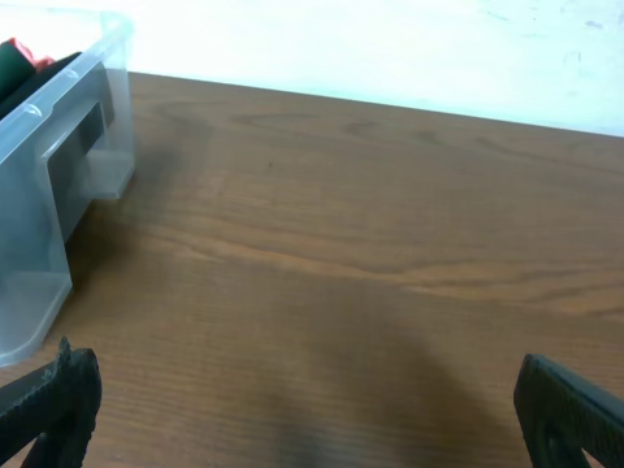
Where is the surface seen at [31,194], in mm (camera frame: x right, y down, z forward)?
(-160, -23, 238)

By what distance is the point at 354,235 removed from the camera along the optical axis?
370 mm

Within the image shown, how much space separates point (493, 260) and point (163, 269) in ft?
0.89

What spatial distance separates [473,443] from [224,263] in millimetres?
209

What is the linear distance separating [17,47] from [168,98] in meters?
0.26

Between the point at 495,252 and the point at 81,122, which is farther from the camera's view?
the point at 495,252

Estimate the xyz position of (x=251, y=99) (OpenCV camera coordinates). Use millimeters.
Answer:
(-81, -181, 566)

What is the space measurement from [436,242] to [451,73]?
1.005ft

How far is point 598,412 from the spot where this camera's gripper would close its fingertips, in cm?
5.6

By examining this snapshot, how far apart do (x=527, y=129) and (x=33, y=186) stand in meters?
0.57

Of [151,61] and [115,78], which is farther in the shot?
[151,61]

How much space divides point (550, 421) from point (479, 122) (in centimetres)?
55.0

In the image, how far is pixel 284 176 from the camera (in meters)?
0.43

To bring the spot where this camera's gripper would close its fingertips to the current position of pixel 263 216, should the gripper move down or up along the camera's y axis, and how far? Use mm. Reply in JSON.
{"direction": "up", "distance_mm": 50}

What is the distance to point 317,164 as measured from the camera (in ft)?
1.49

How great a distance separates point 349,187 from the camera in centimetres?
42.6

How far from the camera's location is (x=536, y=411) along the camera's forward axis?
0.09 meters

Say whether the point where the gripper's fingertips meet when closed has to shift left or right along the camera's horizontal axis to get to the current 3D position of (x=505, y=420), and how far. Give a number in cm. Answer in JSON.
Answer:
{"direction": "right", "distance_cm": 11.7}

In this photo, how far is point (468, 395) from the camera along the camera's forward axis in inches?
10.39

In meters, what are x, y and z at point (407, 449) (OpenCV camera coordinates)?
(0.053, 0.120, 0.235)

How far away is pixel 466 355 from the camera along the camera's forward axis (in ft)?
0.94

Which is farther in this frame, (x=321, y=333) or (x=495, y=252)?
(x=495, y=252)

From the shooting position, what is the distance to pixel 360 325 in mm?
297

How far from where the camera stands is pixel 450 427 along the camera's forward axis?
9.74 inches

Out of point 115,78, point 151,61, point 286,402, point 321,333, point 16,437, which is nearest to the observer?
point 16,437

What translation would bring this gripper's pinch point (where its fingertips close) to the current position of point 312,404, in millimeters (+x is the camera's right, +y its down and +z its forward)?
(2, 67, 155)

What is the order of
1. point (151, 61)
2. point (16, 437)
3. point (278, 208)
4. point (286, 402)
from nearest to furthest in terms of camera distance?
point (16, 437), point (286, 402), point (278, 208), point (151, 61)
